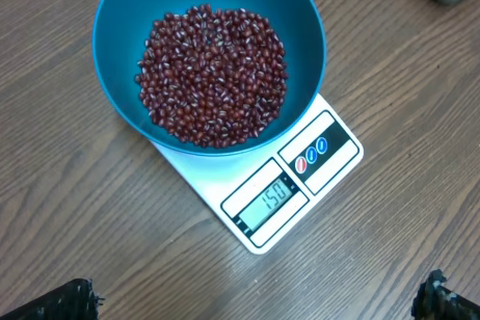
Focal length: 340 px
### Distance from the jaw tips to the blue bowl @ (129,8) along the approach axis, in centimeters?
22.2 centimeters

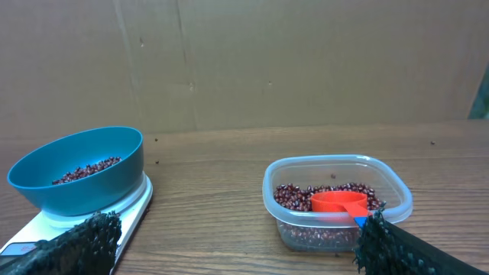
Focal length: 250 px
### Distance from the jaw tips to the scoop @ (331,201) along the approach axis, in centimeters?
16.3 centimeters

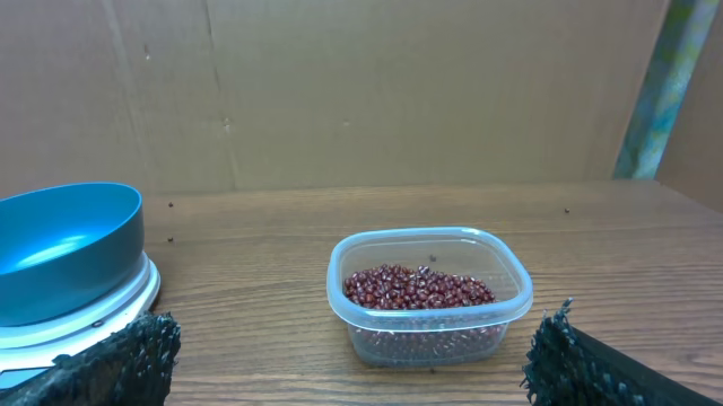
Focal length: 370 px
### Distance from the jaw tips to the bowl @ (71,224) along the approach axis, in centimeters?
27.3 centimeters

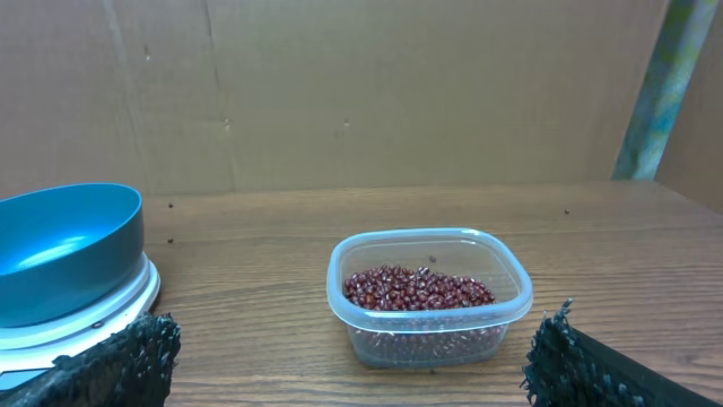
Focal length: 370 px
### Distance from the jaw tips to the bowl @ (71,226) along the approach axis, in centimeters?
27.3 centimeters

